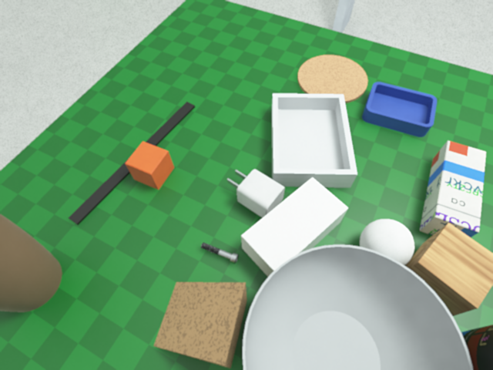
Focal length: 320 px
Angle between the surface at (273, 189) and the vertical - 90°
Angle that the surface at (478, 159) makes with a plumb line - 90°
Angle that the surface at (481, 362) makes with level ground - 90°
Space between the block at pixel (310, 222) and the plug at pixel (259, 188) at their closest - 5 mm
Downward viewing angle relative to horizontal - 59°
